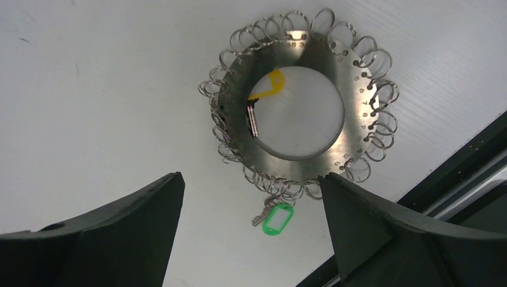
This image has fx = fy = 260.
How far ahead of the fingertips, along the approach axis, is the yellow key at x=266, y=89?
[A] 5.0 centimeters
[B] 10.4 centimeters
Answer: [B] 10.4 centimeters
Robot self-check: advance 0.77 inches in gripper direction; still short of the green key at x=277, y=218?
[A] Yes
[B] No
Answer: [A] Yes
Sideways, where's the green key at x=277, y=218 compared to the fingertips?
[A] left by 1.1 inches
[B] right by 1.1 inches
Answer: [B] right by 1.1 inches
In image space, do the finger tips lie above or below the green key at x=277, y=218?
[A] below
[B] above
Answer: [B] above
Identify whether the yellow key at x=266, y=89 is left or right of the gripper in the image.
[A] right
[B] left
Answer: [A] right
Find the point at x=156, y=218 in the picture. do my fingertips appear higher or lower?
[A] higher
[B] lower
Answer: [A] higher
